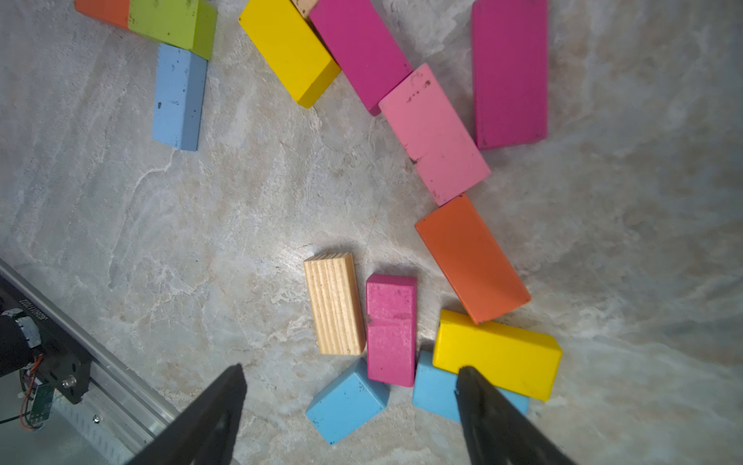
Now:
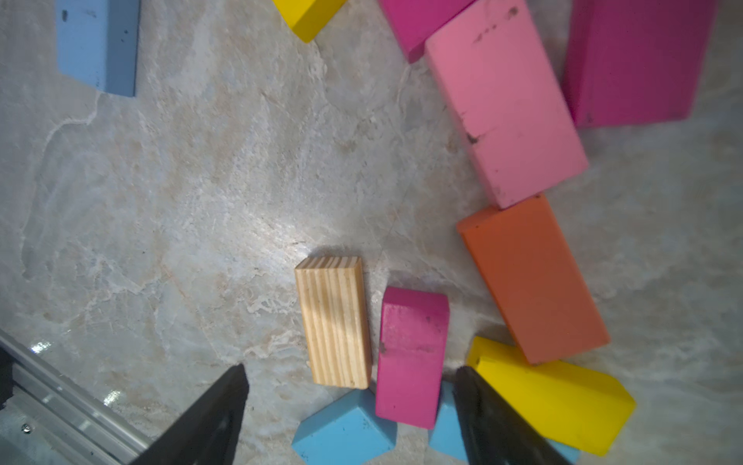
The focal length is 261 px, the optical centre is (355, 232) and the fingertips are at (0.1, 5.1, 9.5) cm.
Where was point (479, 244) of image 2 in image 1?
[426, 232]
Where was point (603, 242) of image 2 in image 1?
[523, 227]
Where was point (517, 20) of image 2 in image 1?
[431, 87]
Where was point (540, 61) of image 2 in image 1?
[448, 109]
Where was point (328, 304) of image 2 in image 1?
[328, 287]
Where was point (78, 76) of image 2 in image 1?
[164, 141]
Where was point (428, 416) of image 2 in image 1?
[408, 375]
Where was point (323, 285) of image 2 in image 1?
[323, 272]
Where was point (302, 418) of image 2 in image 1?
[314, 393]
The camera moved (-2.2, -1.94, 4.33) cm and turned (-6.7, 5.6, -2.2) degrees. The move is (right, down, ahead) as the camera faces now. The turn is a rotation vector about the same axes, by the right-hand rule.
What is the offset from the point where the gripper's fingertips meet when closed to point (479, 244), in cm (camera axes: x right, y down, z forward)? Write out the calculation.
Same point in image 1: (426, 232)
Lens distortion: small
Without the rotation = (426, 232) rotated by (6.7, -5.6, 2.2) degrees = (400, 204)
Parallax in x = 400 − 479 = -79 px
Pixels from centre = 400 − 355 = 45 px
Depth = (focal length × move right − pixels from centre × move ahead) / parallax = (261 × (-2.2) − 45 × 4.33) / (-79) = (-574.2 − 194.85) / (-79) = -769.05 / (-79) = 9.7 cm
Right of the camera = (x − centre x) × depth / focal length = (479 − 355) × 9.7 / 261 = 4.6 cm
Down from the camera = (y − centre y) × depth / focal length = (244 − 232) × 9.7 / 261 = 0.4 cm
Offset = (right, down, depth) − fingertips = (4.6, 0.4, 9.7) − (0.1, 5.1, 9.5) = (4.5, -4.7, 0.2) cm
Between the fingers? no
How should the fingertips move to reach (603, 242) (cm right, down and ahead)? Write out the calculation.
Same point in image 1: (523, 227)
Lens distortion: small
Without the rotation = (523, 227) rotated by (6.7, -5.6, 2.2) degrees = (491, 203)
Parallax in x = 491 − 603 = -112 px
Pixels from centre = 491 − 355 = 136 px
Depth = (focal length × move right − pixels from centre × move ahead) / parallax = (261 × (-2.2) − 136 × 4.33) / (-112) = (-574.2 − 588.88) / (-112) = -1163.08 / (-112) = 10.4 cm
Right of the camera = (x − centre x) × depth / focal length = (603 − 355) × 10.4 / 261 = 9.9 cm
Down from the camera = (y − centre y) × depth / focal length = (242 − 232) × 10.4 / 261 = 0.4 cm
Offset = (right, down, depth) − fingertips = (9.9, 0.4, 10.4) − (0.1, 5.1, 9.5) = (9.8, -4.7, 0.9) cm
Between the fingers? no
